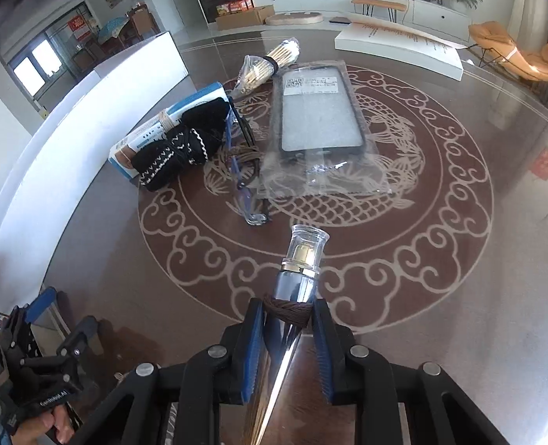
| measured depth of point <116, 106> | 264mm. |
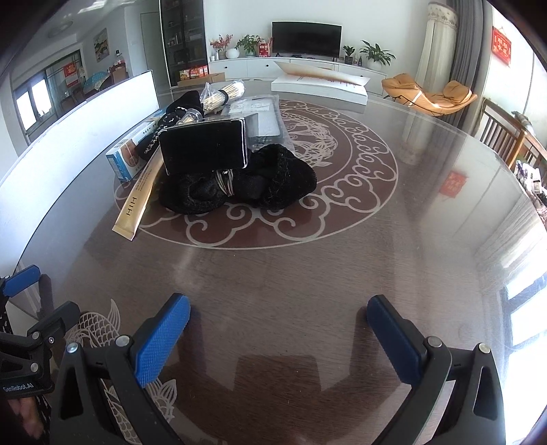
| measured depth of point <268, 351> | 99mm. |
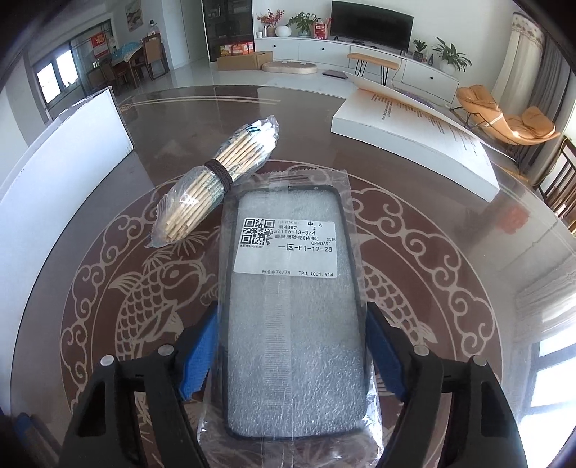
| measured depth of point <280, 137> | 212mm. |
